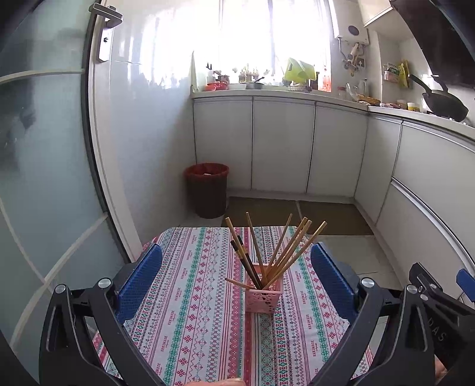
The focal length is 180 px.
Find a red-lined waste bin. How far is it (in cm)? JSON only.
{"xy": [207, 180], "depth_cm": 105.1}
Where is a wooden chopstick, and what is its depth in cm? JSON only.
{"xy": [263, 271], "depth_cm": 37.1}
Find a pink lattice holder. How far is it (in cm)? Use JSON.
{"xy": [259, 302], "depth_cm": 33.6}
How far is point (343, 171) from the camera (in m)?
1.169
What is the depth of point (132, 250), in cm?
49.3
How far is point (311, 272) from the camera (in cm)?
46.3
